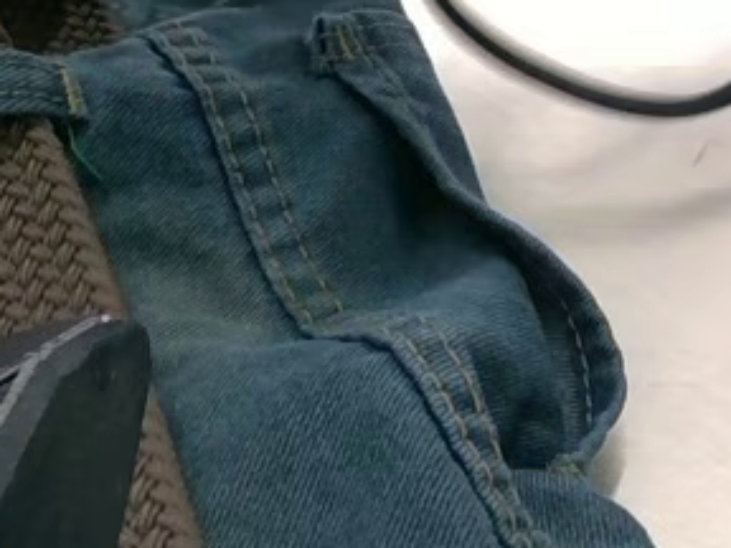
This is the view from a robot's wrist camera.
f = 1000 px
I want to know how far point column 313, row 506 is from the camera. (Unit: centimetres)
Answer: 17.9 centimetres
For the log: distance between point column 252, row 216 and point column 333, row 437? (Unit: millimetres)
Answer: 66 millimetres
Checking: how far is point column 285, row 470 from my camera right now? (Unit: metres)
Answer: 0.185 metres
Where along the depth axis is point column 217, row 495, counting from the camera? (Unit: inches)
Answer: 7.3 inches
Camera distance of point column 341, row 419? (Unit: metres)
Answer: 0.189 metres
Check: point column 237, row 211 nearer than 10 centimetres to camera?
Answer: No
